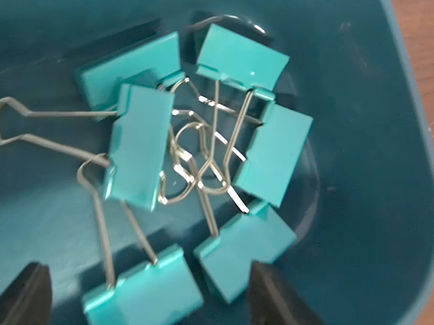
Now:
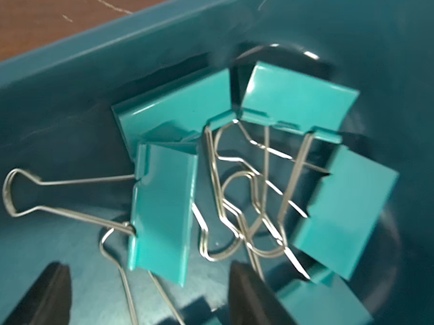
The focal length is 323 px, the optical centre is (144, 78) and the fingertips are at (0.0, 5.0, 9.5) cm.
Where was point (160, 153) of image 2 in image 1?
[140, 93]
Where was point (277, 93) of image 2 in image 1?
[227, 52]
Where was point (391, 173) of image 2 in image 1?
[308, 118]
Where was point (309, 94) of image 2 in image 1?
[252, 55]
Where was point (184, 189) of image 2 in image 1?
[161, 123]
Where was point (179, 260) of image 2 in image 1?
[151, 189]
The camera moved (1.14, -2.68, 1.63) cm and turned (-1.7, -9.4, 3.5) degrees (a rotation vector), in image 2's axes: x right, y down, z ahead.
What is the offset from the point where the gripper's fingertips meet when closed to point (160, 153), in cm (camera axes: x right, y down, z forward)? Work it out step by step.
Same point in image 1: (140, 93)
Lens distortion: small
Without the rotation = (140, 93) rotated by (1.7, 9.4, -3.5) degrees = (194, 82)
Disparity in y = 82 - 153 = -71 px
Pixels from centre = 82 - 78 = 4 px
Depth = (focal length * move down - pixels from centre * move ahead) / disparity = (323 * (-2.68) - 4 * 1.63) / (-71) = (-865.64 - 6.52) / (-71) = -872.16 / (-71) = 12.3 cm
Right of the camera ≈ 0.6 cm
Down from the camera ≈ 2.7 cm
Offset = (right, down, depth) - fingertips = (0.6, 2.7, 12.3) - (0.0, 5.0, 9.5) = (0.6, -2.3, 2.8) cm
Is that point where the fingertips would close? no
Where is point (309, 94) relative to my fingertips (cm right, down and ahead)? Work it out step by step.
Same point in image 1: (252, 55)
Lens distortion: small
Without the rotation = (252, 55) rotated by (1.7, 9.4, -3.5) degrees = (313, 35)
Disparity in y = 35 - 94 = -59 px
Pixels from centre = 35 - 78 = -43 px
Depth = (focal length * move down - pixels from centre * move ahead) / disparity = (323 * (-2.68) - (-43) * 1.63) / (-59) = (-865.64 - (-70.09)) / (-59) = -795.55 / (-59) = 13.5 cm
Right of the camera = (x - centre x) * depth / focal length = (309 - 144) * 13.5 / 323 = 6.9 cm
Down from the camera = (y - centre y) * depth / focal length = (94 - 78) * 13.5 / 323 = 0.7 cm
Offset = (right, down, depth) - fingertips = (6.9, 0.7, 13.5) - (0.0, 5.0, 9.5) = (6.9, -4.3, 4.0) cm
Is that point where the fingertips would close? no
